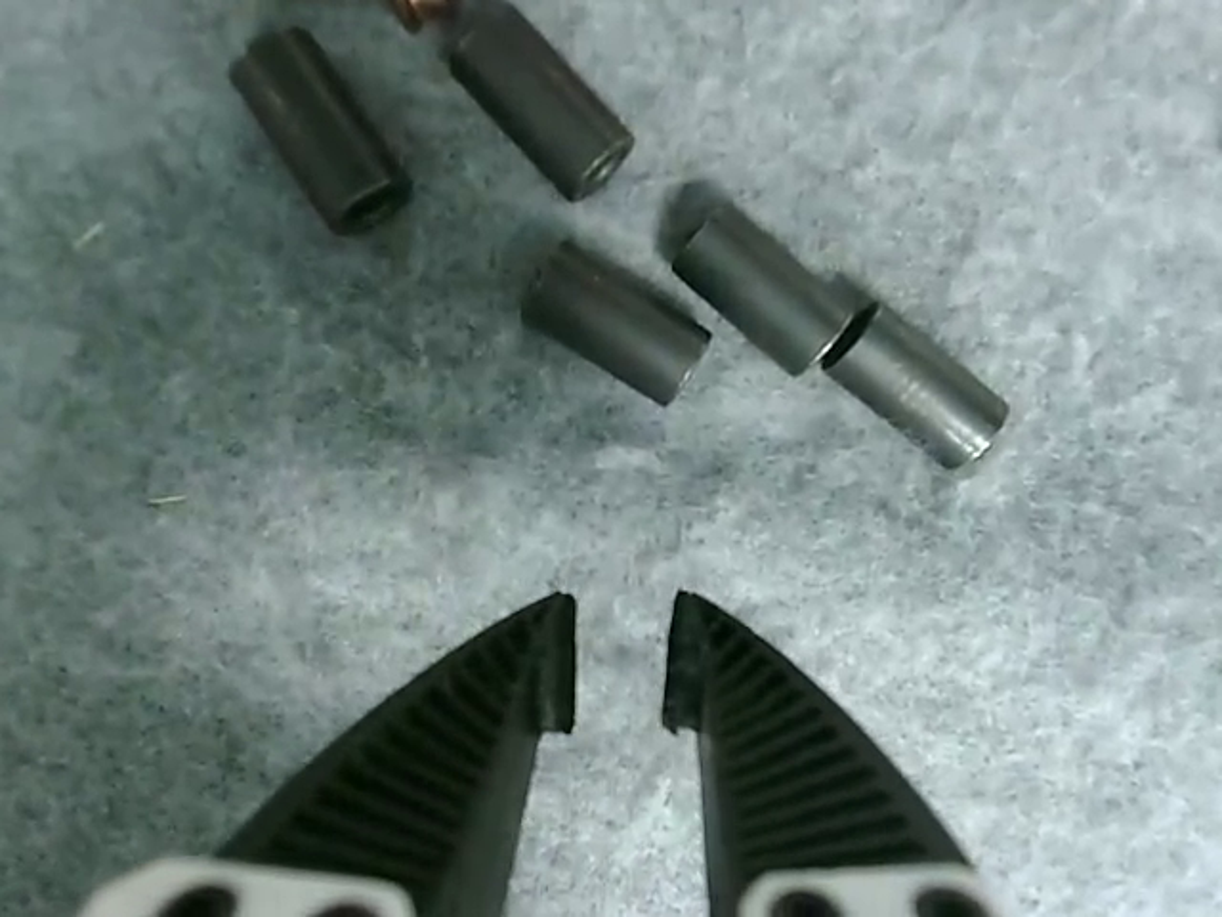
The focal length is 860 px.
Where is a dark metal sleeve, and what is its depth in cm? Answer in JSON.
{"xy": [294, 90], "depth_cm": 15.8}
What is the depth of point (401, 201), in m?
0.171
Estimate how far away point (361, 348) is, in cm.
17.2
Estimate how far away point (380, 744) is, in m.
0.094
